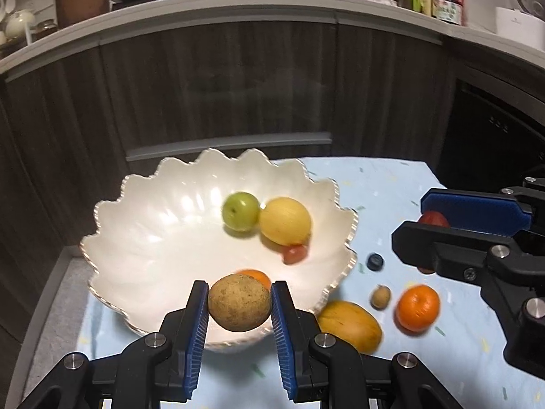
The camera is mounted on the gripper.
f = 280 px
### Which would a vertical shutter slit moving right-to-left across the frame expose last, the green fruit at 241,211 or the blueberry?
The green fruit.

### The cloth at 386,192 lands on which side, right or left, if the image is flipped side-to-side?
Left.

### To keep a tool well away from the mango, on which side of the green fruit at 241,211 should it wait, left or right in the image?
Left.

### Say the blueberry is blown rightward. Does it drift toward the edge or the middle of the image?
The edge.

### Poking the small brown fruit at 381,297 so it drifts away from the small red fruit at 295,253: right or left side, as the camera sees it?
Left.

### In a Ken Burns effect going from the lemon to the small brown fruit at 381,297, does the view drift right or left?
Right.

